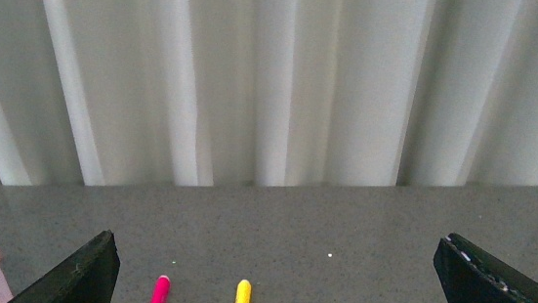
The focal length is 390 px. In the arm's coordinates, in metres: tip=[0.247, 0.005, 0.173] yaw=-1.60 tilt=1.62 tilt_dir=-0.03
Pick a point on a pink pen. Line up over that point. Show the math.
Pink pen: pixel (161, 291)
Going straight down, the gripper lands: below the image
Offset right in the image ≈ -0.103 m
Offset up in the image ≈ 0.241 m
Image right, in the arm's axes = (cos(yaw), sin(yaw)) = (cos(-1.60), sin(-1.60)) = (-0.029, -1.000)
Image up, in the arm's axes = (-sin(yaw), cos(yaw)) = (1.000, -0.029)
Move = offset right × image right + offset up × image up = -0.103 × (-0.029, -1.000) + 0.241 × (1.000, -0.029) = (0.244, 0.096) m
Target = tip + move = (0.247, 0.005) + (0.244, 0.096) = (0.491, 0.101) m
Distance to move = √(0.244² + 0.096²) = 0.262 m
Lined up before moving (within 0.02 m)? 0.262 ≥ 0.02, so no
